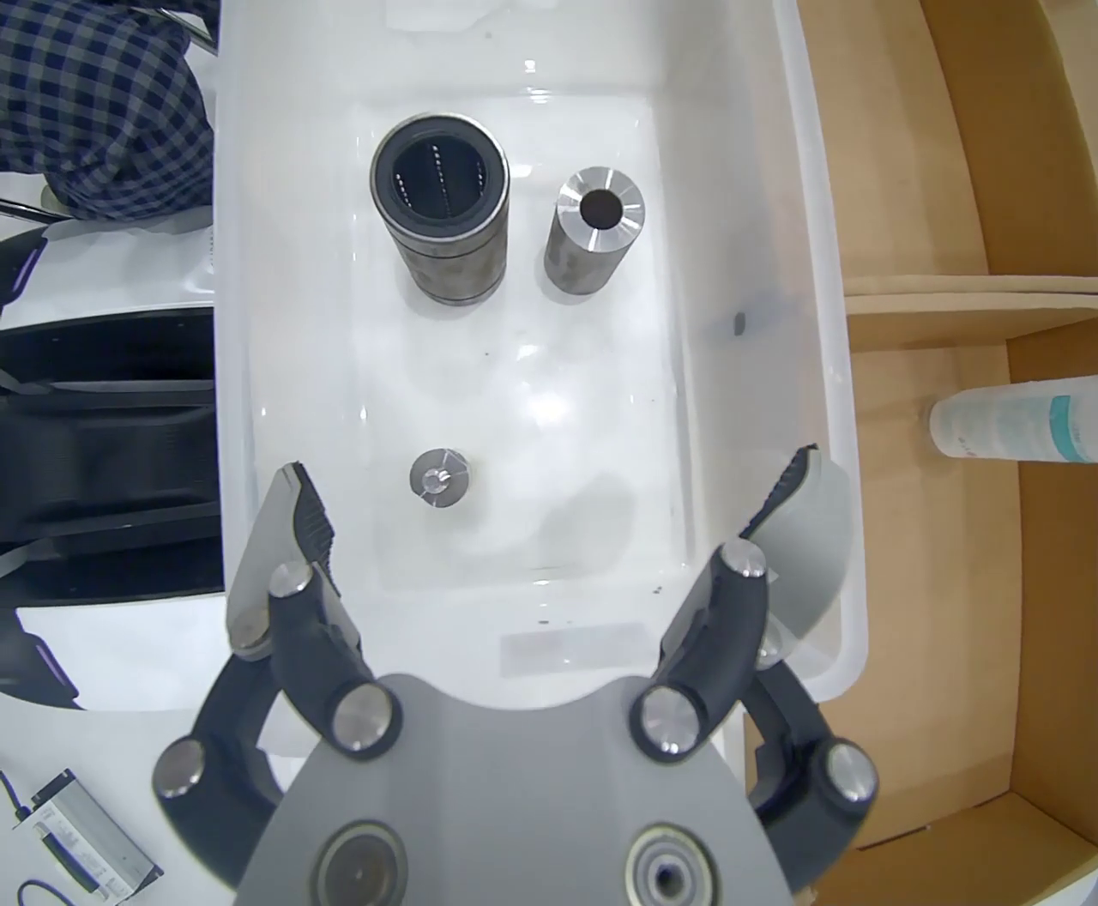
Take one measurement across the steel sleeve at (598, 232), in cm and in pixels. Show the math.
Actual size ≈ 3.6 cm
Opposite edges: (551, 222), (634, 240)
Apparent size = √((634 − 551)² + (240 − 222)²) = 85 px
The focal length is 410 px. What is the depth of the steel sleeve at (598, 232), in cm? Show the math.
Distance = focal length × actual size / apparent size = 410 × 3.6 / 85 = 17.4 cm
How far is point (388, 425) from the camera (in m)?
0.216
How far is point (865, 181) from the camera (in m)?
0.229
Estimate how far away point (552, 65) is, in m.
0.206
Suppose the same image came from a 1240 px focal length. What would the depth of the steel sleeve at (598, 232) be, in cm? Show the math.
Distance = focal length × actual size / apparent size = 1240 × 3.6 / 85 = 52.5 cm
